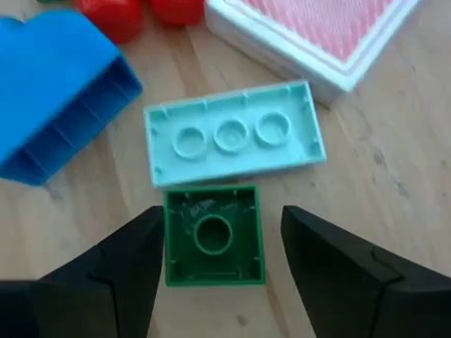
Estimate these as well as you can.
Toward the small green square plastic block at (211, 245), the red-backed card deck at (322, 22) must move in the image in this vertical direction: down.
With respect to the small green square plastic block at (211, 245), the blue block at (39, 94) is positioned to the left in the frame.
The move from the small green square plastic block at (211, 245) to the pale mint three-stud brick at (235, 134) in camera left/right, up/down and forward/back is 0.4 inches to the right, 1.5 inches up and 0.6 inches forward.
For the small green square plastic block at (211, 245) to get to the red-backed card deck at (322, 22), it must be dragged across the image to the right.
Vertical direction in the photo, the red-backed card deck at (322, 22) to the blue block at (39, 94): down.
